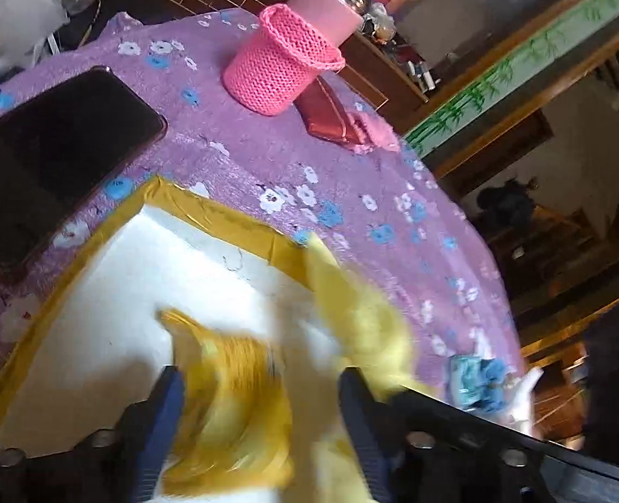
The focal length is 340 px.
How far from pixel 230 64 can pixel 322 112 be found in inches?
5.35

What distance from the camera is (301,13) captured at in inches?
9.82

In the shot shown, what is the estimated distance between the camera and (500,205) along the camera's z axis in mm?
2836

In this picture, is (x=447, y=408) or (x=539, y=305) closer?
(x=447, y=408)

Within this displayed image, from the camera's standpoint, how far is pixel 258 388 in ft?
0.436

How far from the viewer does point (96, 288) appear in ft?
0.419

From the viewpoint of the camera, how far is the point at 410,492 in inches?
2.33

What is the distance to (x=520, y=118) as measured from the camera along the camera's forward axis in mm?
1064

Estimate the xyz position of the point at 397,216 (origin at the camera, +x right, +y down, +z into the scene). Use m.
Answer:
(0.115, -0.046, 0.429)

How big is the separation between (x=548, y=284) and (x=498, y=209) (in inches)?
43.96

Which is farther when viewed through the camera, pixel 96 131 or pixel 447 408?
pixel 96 131

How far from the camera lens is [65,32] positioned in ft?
1.742

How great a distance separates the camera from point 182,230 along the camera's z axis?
0.168 metres

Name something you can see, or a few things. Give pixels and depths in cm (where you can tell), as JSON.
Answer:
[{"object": "red pouch", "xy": [325, 118], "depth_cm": 39.3}, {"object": "white tray", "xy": [156, 291], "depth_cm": 15.0}, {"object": "pink cloth", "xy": [375, 135], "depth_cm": 46.2}, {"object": "pink knitted cup holder", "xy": [282, 65], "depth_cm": 27.9}, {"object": "yellow cracker packet", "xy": [232, 400], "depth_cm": 12.2}, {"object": "towel", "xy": [364, 324]}]

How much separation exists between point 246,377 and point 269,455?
0.036 metres

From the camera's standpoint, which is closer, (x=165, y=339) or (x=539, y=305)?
(x=165, y=339)

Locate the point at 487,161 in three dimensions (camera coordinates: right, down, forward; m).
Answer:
(2.605, -1.343, 4.273)

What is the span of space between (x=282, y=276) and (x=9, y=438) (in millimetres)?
158
